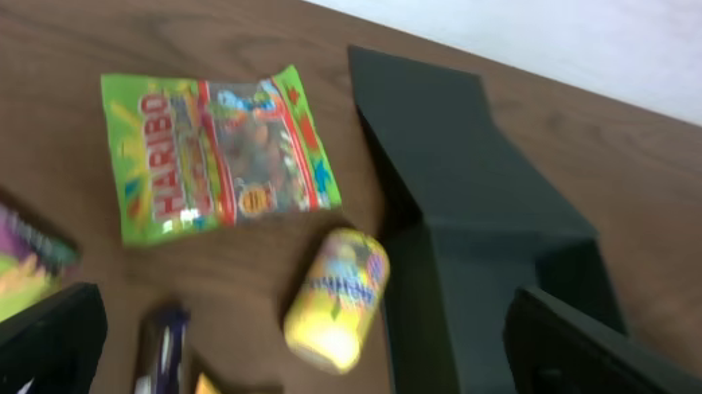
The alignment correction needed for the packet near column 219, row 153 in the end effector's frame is 6.8 cm to the left and 8.8 cm down.
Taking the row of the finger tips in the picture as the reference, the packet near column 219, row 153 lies above it.
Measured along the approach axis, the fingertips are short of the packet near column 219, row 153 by 25.6 cm.
